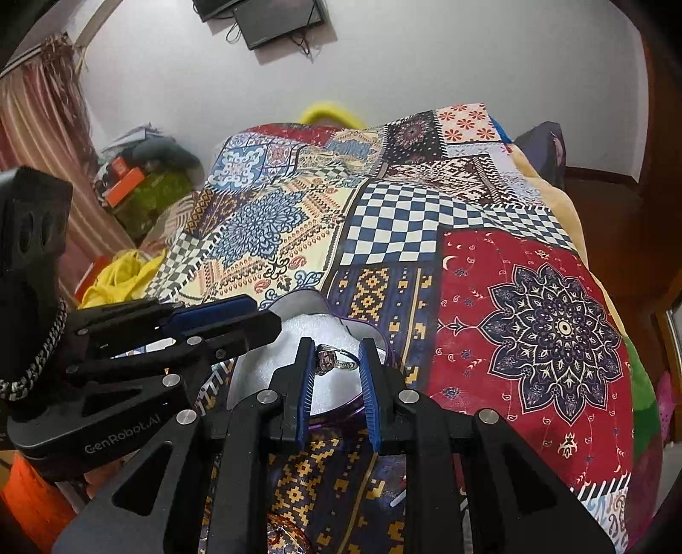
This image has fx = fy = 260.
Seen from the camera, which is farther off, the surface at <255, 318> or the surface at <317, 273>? the surface at <317, 273>
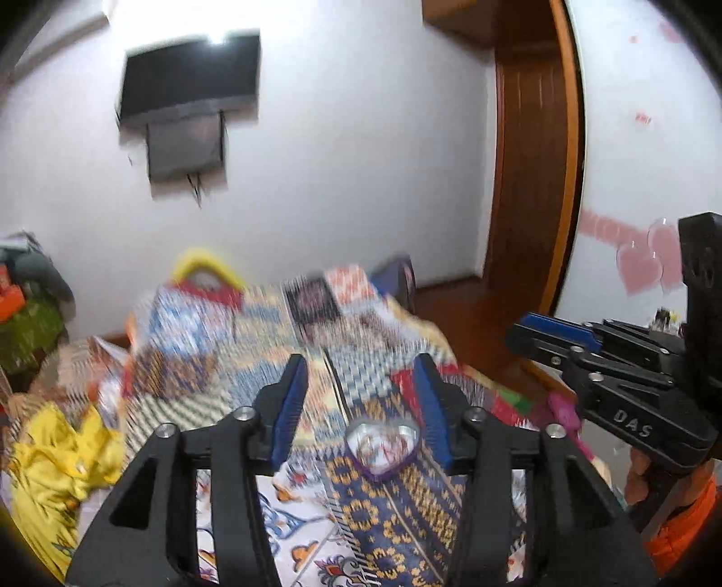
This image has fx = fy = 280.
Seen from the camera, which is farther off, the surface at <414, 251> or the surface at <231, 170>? the surface at <414, 251>
